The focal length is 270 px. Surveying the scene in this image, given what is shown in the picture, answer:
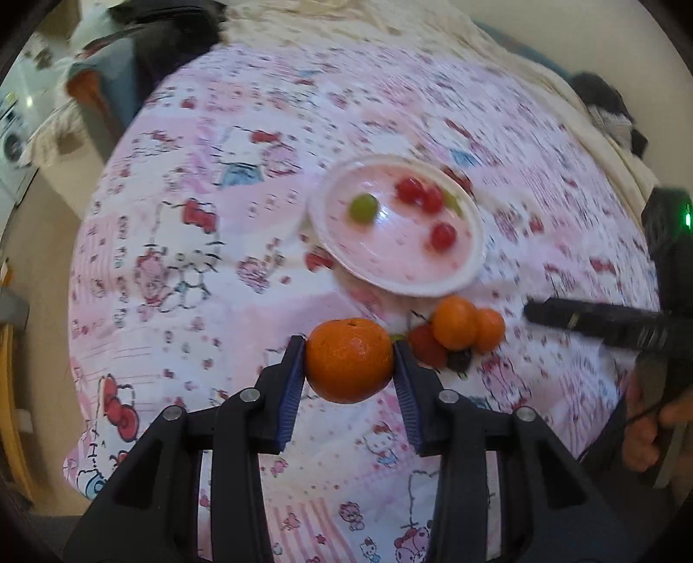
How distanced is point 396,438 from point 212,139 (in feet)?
1.301

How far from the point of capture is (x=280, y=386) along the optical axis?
84mm

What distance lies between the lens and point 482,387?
0.206m

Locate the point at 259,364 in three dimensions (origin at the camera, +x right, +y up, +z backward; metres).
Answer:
(-0.070, -0.068, -0.194)

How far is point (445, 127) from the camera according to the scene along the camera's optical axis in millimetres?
387

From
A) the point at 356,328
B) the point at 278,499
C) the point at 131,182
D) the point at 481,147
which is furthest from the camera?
the point at 481,147

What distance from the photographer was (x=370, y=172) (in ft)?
1.037

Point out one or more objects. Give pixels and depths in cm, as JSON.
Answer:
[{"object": "plate", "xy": [469, 268], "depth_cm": 25.7}, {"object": "tangerine", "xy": [348, 366], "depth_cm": 10.2}]

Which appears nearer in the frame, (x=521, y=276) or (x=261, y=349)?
(x=261, y=349)

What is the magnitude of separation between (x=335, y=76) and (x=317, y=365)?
0.563 metres

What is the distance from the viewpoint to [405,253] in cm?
28.0

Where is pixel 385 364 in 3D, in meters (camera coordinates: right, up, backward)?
(0.015, -0.036, -0.107)

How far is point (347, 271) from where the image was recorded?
0.245 meters

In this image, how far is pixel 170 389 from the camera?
162 mm

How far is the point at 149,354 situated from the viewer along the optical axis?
0.167 meters

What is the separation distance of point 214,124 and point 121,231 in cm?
20.6

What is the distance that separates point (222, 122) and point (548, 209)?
51.6 cm

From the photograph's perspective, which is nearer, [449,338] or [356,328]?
[356,328]
